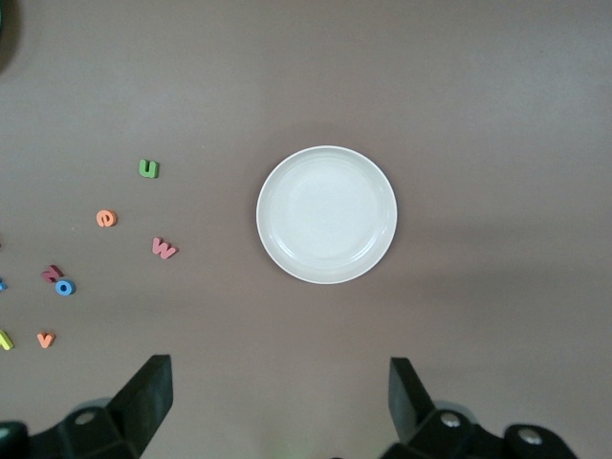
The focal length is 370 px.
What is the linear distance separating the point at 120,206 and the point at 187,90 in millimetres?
199

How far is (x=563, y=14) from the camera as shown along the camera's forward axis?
0.48 m

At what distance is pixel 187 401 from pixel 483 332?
19.61 inches

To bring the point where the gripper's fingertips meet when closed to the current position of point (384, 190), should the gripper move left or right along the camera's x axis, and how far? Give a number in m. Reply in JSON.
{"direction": "right", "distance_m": 0.118}

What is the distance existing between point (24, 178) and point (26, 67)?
0.16 meters

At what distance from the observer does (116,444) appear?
0.307 feet

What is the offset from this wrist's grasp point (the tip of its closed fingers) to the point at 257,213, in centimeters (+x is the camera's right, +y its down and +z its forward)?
(-6.1, -8.4, 36.2)

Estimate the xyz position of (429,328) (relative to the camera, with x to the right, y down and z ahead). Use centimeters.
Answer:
(19.1, 15.4, 58.1)

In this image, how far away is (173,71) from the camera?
0.51 metres

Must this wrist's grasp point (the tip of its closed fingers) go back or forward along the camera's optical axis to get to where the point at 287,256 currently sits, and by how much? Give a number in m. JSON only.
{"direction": "forward", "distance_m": 0.388}

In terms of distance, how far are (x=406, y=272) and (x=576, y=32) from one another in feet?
1.29

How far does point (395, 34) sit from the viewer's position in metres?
0.49

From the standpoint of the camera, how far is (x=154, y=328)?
59.5 centimetres

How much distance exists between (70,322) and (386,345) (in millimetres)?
514

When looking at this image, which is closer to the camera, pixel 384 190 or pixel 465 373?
pixel 384 190

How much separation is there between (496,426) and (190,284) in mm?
557

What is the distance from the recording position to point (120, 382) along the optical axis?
618 millimetres

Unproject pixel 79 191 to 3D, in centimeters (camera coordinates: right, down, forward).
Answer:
(-34.2, -5.9, 55.0)

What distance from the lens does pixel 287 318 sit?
0.58 m

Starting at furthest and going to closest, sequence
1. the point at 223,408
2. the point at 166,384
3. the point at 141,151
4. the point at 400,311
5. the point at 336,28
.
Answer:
the point at 223,408 > the point at 400,311 > the point at 141,151 > the point at 336,28 > the point at 166,384

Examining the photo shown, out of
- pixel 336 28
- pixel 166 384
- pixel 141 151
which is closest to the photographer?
pixel 166 384

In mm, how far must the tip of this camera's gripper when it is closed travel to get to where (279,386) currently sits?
490

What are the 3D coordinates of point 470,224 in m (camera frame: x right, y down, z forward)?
(0.240, -0.010, 0.544)

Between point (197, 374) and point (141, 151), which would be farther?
point (197, 374)

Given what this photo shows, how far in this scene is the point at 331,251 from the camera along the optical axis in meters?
0.56

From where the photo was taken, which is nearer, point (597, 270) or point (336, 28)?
point (336, 28)

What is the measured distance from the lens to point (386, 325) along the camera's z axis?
1.910ft
